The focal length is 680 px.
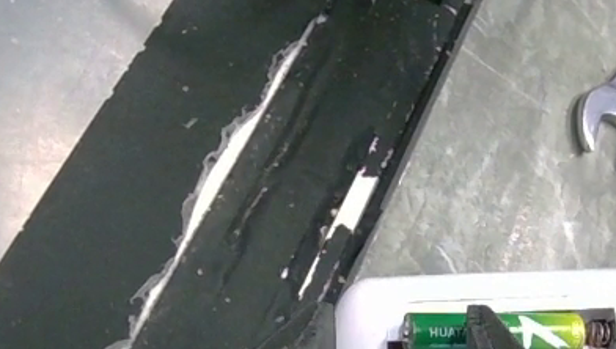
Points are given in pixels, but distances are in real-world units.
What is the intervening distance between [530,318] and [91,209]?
0.188m

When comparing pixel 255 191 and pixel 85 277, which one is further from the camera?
pixel 255 191

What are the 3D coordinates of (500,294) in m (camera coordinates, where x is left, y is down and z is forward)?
(-0.045, 0.028, 0.154)

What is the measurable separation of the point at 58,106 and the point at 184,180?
5.5 centimetres

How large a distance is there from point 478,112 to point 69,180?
7.56 inches

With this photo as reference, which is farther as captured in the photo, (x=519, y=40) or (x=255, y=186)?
(x=519, y=40)

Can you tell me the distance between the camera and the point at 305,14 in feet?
1.088

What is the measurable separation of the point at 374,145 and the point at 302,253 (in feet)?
0.209

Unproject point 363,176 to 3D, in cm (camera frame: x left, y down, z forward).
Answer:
(-2.7, 0.1, 31.9)

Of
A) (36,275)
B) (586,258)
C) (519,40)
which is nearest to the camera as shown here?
(36,275)

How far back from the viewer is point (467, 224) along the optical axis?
12.82 inches

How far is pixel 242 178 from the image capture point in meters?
0.302

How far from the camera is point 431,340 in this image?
5.91 inches

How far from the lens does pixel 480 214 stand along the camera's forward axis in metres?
0.329

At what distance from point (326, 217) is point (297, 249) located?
20 millimetres

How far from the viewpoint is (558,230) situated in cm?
33.8

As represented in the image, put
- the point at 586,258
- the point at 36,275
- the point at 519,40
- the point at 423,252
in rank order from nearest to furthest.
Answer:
the point at 36,275 < the point at 423,252 < the point at 586,258 < the point at 519,40

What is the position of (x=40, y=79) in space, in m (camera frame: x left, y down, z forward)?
(0.104, -0.036, 0.293)

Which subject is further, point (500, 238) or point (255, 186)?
point (500, 238)

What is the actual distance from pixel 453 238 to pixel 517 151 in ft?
0.204

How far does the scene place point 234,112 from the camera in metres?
0.309

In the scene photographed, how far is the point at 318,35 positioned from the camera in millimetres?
331

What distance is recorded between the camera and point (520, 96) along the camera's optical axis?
355mm
